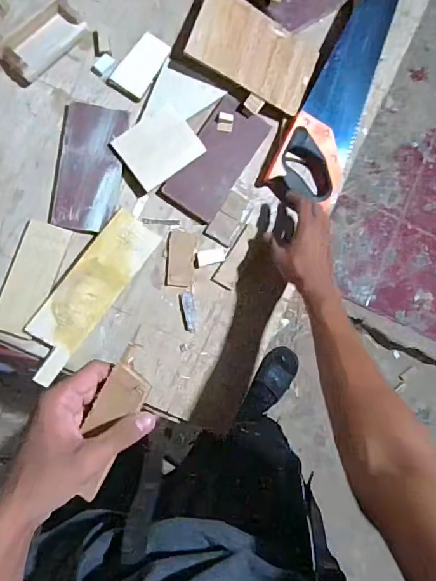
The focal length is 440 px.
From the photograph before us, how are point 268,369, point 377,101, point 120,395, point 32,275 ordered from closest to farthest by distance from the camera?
1. point 120,395
2. point 32,275
3. point 377,101
4. point 268,369

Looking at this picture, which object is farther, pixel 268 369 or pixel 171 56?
pixel 268 369

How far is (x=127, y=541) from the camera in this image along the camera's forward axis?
0.409 m

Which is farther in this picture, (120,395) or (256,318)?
(256,318)

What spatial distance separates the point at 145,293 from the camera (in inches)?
27.44

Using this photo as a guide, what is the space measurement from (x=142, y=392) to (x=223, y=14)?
595mm

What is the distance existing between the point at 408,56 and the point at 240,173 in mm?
1112

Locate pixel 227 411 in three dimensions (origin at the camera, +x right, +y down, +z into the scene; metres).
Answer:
(0.016, 0.197, 0.716)

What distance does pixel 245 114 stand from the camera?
0.696 meters

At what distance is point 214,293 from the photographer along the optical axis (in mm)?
711

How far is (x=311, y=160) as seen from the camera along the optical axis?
0.699 metres

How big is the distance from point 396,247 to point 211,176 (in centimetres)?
89.5

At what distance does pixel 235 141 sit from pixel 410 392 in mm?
1173

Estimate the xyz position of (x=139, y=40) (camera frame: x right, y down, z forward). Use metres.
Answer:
(-0.124, -0.396, 0.681)

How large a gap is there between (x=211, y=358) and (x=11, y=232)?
1.206ft

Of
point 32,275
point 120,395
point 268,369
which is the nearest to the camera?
point 120,395

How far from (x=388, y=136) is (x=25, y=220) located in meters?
1.172

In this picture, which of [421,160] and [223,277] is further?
[421,160]

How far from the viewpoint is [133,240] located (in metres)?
0.668

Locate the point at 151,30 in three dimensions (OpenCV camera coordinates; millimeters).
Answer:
(-106, -414, 685)

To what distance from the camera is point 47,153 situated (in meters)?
0.677

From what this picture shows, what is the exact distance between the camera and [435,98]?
1.365 metres

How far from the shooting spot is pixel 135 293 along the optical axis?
69.5 centimetres
